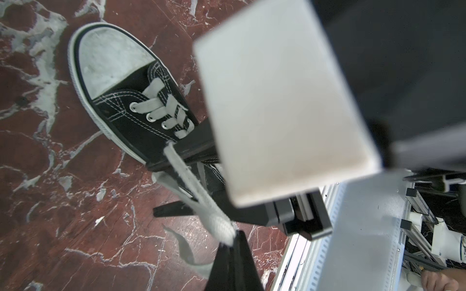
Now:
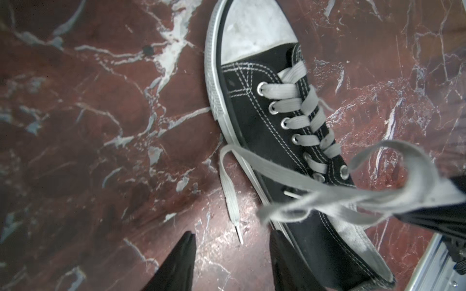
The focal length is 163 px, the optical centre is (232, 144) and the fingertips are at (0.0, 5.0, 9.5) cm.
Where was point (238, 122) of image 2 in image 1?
[125, 137]
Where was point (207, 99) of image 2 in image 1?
[96, 125]
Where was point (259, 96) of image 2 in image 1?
[135, 113]
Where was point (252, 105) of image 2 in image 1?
[132, 121]
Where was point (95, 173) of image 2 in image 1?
[15, 215]
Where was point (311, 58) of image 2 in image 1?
[188, 57]
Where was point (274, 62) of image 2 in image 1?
[135, 85]
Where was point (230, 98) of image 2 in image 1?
[111, 122]
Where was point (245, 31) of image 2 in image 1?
[100, 69]
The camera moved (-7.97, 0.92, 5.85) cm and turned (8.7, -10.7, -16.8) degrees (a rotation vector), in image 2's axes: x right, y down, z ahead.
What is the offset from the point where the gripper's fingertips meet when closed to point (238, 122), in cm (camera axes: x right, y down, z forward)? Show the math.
Match in image 1: (125, 137)
Lens distortion: small
Without the rotation = (125, 137) rotated by (-8.7, 10.7, 16.8) degrees = (167, 138)
Parallax in x = 167 − 238 = -71 px
Pixels from centre = 167 − 232 = -65 px
Depth = (focal length × move right − pixels from centre × move ahead) ÷ parallax = (163 × (-7.97) − (-65) × 5.85) ÷ (-71) = (-1299.11 − (-380.25)) ÷ (-71) = -918.86 ÷ (-71) = 12.9 cm
Right of the camera ≈ 0.5 cm
Down from the camera ≈ -1.6 cm
From the fingertips = (right, down, depth) − fingertips = (0.5, -1.6, 12.9) − (0.0, 5.0, 9.5) = (0.5, -6.6, 3.4) cm
If I closed now, would that point be between the fingertips? no
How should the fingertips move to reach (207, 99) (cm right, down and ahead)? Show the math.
Match in image 1: (96, 125)
Lens distortion: small
Without the rotation = (96, 125) rotated by (-8.7, 10.7, 16.8) degrees = (149, 121)
Parallax in x = 149 − 207 = -58 px
Pixels from centre = 149 − 232 = -83 px
Depth = (focal length × move right − pixels from centre × move ahead) ÷ parallax = (163 × (-7.97) − (-83) × 5.85) ÷ (-58) = (-1299.11 − (-485.55)) ÷ (-58) = -813.56 ÷ (-58) = 14.0 cm
Right of the camera ≈ -2.2 cm
Down from the camera ≈ -3.6 cm
From the fingertips = (right, down, depth) − fingertips = (-2.2, -3.6, 14.0) − (0.0, 5.0, 9.5) = (-2.2, -8.6, 4.5) cm
If I closed now, would that point be between the fingertips? no
